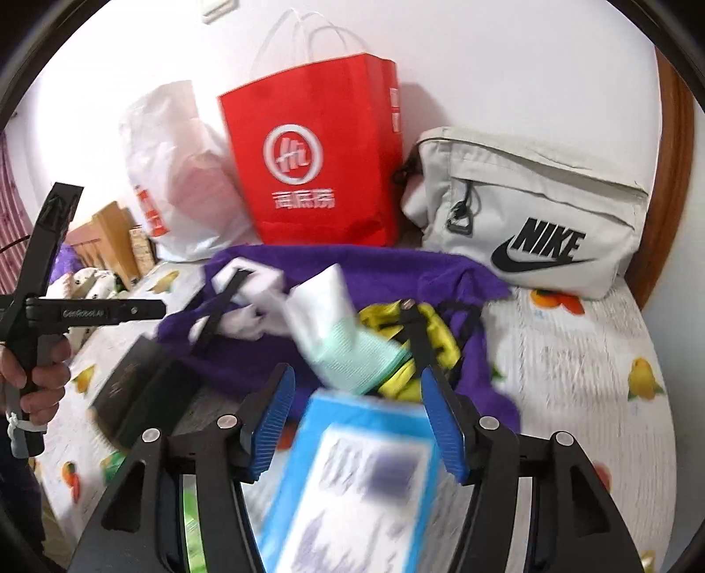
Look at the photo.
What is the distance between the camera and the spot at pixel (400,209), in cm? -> 37.8cm.
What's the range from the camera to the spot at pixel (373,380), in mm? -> 204mm.
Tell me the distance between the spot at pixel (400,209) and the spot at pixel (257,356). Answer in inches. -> 10.9in.
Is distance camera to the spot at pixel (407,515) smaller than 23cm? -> Yes.
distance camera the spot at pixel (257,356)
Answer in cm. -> 26.7cm.
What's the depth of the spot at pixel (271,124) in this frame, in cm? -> 28.6cm.
